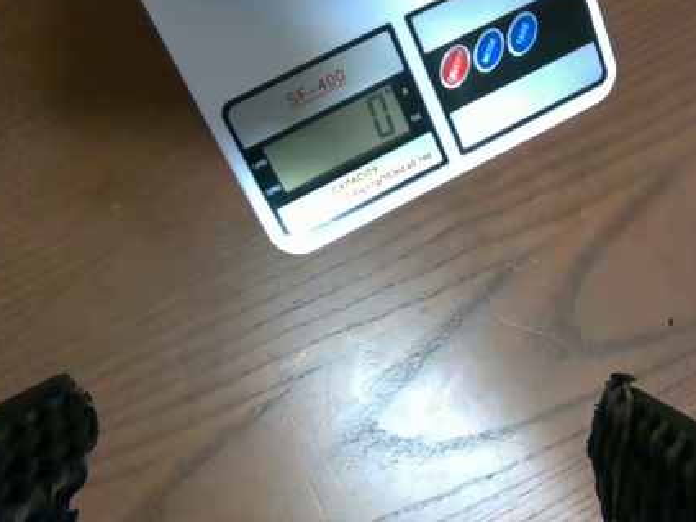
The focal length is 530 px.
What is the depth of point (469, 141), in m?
0.203
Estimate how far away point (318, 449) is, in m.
0.225
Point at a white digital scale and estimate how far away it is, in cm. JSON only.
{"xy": [384, 53], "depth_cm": 18.9}
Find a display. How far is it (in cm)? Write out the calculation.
Location: (366, 126)
Edges: (276, 172), (399, 107)
Size in pixels = √((399 − 276)² + (172 − 107)²) = 139 px
Real size ≈ 5.1 cm
Distance = focal length × real size ÷ size in pixels = 530 × 5.1 ÷ 139 = 19.4 cm
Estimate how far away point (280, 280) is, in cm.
21.5
